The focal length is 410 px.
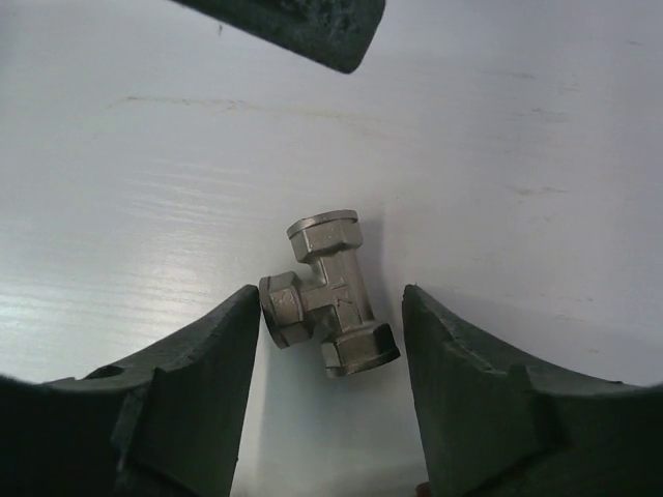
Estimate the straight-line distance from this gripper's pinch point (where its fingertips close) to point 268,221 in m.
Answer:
0.038

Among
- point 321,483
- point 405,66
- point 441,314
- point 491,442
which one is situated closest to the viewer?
point 491,442

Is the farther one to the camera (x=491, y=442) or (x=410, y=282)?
(x=410, y=282)

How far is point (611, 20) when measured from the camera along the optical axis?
0.162 metres

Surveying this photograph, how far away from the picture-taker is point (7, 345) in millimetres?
161

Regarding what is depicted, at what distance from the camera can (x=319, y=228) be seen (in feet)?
0.440

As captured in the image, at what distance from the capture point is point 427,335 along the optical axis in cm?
11.1

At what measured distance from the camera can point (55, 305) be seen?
16.2 centimetres

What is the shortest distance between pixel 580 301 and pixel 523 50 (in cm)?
10.2

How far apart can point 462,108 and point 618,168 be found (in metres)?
0.063

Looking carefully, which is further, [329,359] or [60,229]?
[60,229]

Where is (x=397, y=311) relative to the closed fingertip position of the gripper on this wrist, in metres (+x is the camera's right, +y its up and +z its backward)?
(0.025, -0.007, -0.002)

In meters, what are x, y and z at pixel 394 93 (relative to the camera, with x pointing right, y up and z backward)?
(0.024, 0.063, -0.164)

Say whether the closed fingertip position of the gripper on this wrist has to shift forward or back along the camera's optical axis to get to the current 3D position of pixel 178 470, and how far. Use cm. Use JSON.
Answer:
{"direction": "back", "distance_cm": 7.7}

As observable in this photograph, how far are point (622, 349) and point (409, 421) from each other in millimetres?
81

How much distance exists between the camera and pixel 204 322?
0.106m

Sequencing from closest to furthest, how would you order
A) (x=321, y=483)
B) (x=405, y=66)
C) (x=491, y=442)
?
1. (x=491, y=442)
2. (x=321, y=483)
3. (x=405, y=66)

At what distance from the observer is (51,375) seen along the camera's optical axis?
0.518ft

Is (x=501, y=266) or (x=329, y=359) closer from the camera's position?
(x=329, y=359)

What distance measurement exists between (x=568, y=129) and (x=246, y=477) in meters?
0.180

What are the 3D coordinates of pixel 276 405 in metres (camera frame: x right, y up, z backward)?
(-0.022, -0.058, -0.150)

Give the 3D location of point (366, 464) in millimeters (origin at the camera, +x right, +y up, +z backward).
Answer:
(11, -78, -145)

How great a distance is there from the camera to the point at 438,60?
16.5 cm

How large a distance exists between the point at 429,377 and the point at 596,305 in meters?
0.081

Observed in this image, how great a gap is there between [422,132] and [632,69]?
0.086 meters

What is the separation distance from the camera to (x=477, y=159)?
158 millimetres

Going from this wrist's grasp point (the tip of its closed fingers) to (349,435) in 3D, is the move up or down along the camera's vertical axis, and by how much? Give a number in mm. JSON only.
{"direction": "down", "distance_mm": 51}
